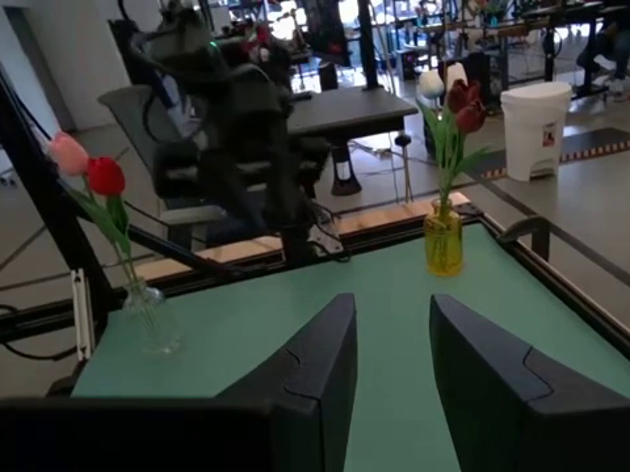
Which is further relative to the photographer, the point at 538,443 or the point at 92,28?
the point at 92,28

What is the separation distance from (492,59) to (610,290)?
12.892ft

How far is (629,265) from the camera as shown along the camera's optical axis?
1.91m

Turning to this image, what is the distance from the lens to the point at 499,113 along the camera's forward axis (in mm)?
4431

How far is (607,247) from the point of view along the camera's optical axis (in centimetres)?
207.3

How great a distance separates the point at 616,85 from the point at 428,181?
3.02 metres

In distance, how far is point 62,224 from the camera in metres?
0.73

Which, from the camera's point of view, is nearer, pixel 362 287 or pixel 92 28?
pixel 362 287

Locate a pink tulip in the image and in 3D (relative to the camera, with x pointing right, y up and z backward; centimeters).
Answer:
[67, 154], at (-28.1, 9.4, -51.1)

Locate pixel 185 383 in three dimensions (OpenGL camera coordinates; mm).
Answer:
(-178, -206, -608)

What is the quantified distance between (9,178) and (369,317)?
611.9 centimetres

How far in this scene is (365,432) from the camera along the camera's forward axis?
1.567 ft

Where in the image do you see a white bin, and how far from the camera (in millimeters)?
[538,125], 2736 millimeters

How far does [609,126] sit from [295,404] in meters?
4.52

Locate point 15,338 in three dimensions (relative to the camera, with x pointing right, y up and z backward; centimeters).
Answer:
(-53.9, -18.7, -81.5)

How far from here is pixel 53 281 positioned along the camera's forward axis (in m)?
2.92

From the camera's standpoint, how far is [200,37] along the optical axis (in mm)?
421

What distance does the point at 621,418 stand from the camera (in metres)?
0.04
